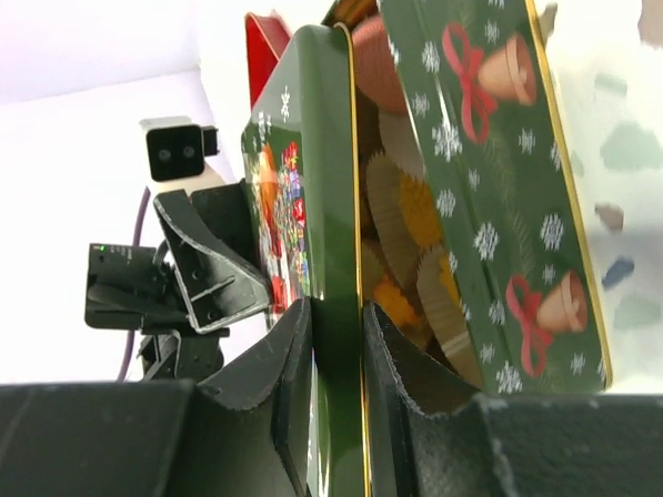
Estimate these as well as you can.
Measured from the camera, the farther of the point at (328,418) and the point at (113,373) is the point at (113,373).
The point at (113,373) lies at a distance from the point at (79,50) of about fifty-seven centimetres.
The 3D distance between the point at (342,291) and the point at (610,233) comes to nine centimetres.
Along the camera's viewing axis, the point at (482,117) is thirteen centimetres out.
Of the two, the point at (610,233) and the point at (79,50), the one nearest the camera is the point at (610,233).
